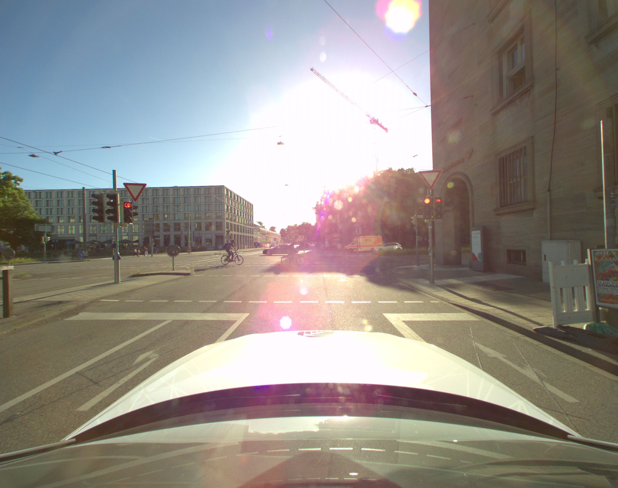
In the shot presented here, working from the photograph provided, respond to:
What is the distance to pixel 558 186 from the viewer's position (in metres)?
7.05

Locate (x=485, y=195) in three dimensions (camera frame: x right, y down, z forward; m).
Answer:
(7.49, -2.02, 10.08)

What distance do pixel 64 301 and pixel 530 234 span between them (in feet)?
48.0

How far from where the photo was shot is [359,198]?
44.1 meters

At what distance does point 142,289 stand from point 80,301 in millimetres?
1736

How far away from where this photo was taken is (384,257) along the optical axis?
72.9ft

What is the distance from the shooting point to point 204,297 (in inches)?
270

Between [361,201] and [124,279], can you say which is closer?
[124,279]

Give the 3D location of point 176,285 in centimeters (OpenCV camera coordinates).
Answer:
(-522, 160, 880)

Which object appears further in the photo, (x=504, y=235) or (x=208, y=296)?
(x=504, y=235)

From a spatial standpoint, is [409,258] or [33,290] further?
[409,258]

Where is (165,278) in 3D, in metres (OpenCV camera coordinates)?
(-6.59, 1.58, 10.30)

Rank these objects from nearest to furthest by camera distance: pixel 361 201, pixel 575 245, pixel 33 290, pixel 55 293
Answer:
pixel 575 245
pixel 55 293
pixel 33 290
pixel 361 201

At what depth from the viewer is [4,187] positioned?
3886 centimetres

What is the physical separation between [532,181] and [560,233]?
6.41 feet

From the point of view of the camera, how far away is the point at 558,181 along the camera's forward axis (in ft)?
23.2

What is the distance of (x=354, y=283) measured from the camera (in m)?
9.09

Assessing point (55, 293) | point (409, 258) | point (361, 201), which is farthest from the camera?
point (361, 201)

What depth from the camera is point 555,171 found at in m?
7.13

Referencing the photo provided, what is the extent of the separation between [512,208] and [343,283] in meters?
6.87

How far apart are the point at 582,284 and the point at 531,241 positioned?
5.37 m

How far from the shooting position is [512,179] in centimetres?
873

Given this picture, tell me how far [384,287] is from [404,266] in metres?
6.69
